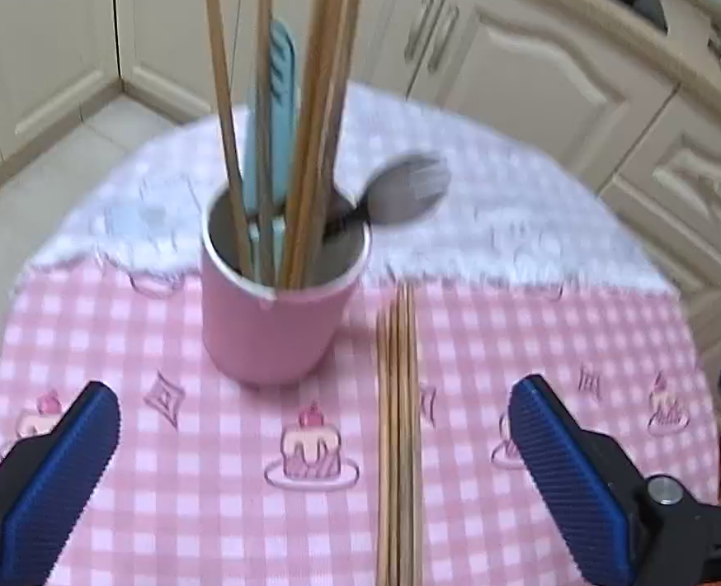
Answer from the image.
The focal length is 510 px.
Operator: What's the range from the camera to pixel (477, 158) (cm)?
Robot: approx. 45.6 cm
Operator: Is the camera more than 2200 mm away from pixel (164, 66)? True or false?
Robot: false
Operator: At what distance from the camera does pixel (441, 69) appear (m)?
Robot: approx. 0.836 m
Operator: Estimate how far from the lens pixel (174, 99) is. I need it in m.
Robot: approx. 1.224 m
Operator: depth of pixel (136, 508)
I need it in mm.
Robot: approx. 245 mm
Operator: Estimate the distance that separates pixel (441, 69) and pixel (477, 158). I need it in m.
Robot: approx. 0.467 m
